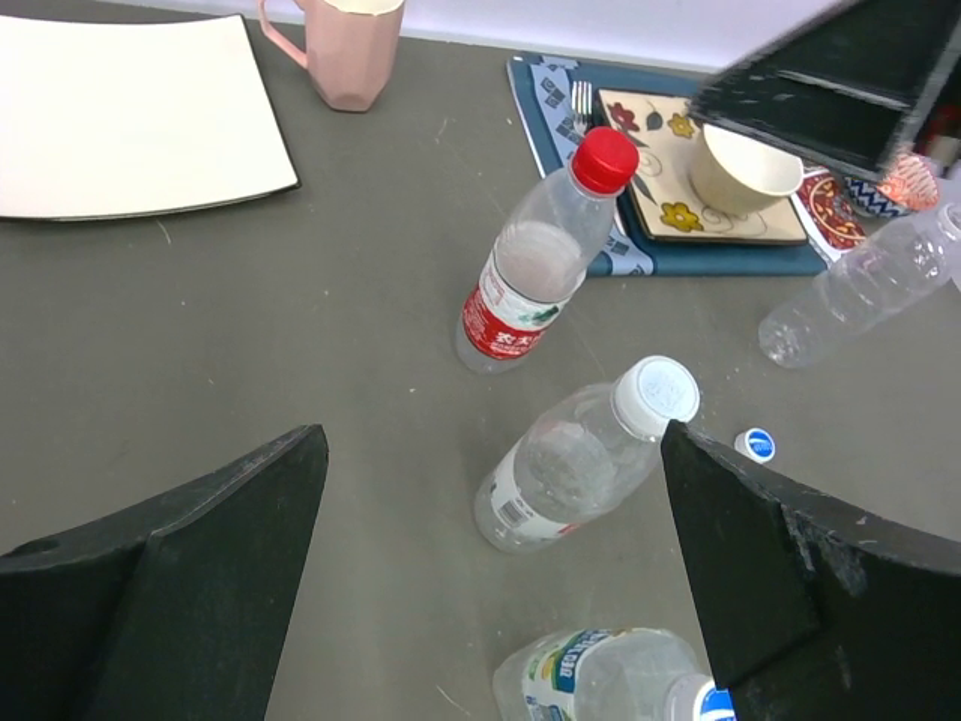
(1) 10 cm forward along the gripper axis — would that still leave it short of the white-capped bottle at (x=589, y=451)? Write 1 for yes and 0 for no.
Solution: 0
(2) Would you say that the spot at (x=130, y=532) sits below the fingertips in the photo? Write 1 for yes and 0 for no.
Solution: 1
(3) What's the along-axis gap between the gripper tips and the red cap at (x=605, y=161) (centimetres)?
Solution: 18.3
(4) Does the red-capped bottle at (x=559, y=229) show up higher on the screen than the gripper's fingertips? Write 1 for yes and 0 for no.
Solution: 1
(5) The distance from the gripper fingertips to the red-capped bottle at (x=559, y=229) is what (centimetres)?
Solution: 20.5
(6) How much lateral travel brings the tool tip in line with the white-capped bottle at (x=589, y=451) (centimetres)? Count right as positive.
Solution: +4.6
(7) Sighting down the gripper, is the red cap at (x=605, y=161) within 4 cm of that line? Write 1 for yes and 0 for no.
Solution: 0
